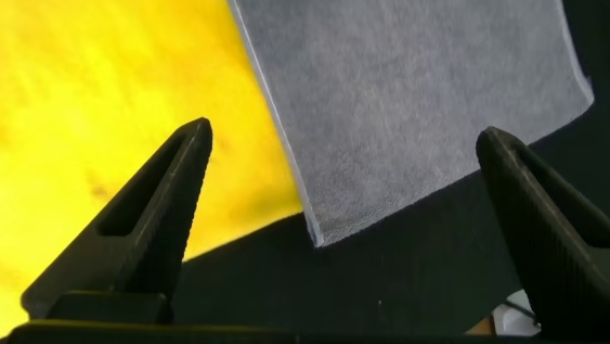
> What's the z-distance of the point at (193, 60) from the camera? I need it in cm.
23.8cm
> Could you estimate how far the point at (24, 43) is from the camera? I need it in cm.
20.4cm
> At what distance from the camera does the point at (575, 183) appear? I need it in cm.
38.3cm
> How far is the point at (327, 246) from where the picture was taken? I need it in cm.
28.2cm
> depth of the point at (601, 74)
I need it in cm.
38.7cm
